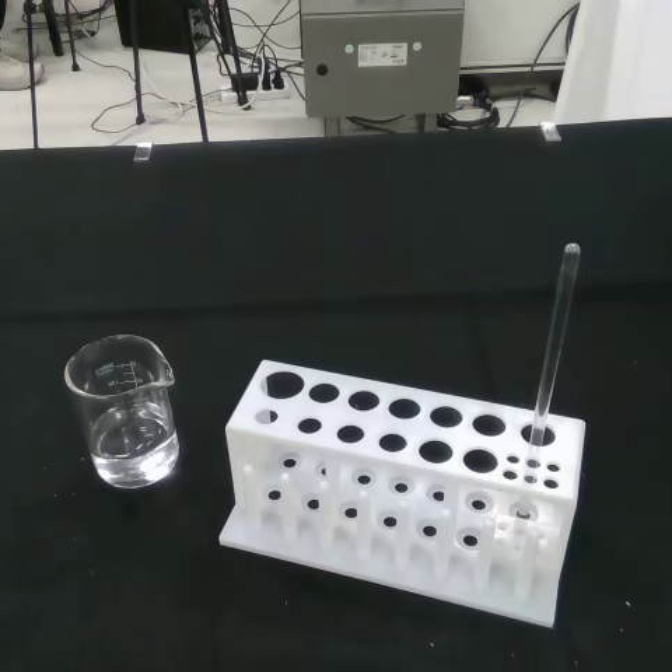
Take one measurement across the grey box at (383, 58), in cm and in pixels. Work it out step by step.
Actual span ≈ 42.9 cm
Opposite edges: (304, 58), (459, 58)
Apparent span = 459 - 304 = 155 px
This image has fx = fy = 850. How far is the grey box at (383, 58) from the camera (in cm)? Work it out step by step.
Distance = focal length · actual span / apparent span = 850 · 42.9 / 155 = 235.3 cm
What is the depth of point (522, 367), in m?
0.733
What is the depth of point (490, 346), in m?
0.755
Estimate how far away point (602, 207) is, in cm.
92.1
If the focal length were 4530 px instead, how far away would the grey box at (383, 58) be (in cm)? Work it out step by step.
Distance = focal length · actual span / apparent span = 4530 · 42.9 / 155 = 1253.8 cm
